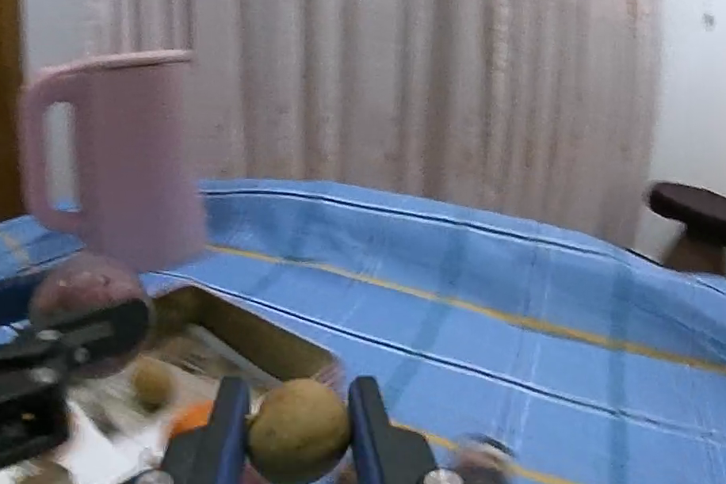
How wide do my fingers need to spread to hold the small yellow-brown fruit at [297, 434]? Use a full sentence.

Measured across, the small yellow-brown fruit at [297, 434] comes to 2.5 centimeters.

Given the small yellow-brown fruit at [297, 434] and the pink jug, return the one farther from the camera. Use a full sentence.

Of the small yellow-brown fruit at [297, 434] and the pink jug, the one with the larger depth is the pink jug.

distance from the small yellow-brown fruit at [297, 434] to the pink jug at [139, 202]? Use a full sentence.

Taking depth into account, the small yellow-brown fruit at [297, 434] and the pink jug at [139, 202] are 39.4 centimeters apart.

